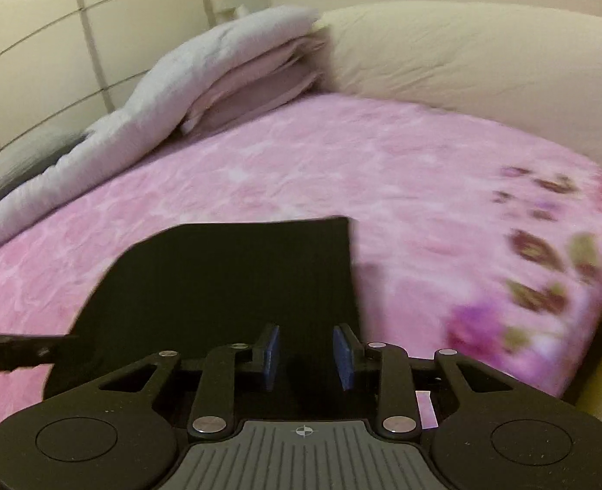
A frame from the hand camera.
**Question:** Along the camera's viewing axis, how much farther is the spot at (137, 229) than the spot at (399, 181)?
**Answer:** 0.068 m

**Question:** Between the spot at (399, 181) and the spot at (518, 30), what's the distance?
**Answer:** 0.440 m

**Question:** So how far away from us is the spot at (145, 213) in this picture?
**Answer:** 0.512 m

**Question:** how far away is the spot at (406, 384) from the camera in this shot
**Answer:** 0.072 m

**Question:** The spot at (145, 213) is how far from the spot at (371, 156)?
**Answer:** 0.386 m

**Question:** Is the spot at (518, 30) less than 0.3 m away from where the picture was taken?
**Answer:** no

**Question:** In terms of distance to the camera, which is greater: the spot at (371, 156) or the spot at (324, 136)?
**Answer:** the spot at (324, 136)

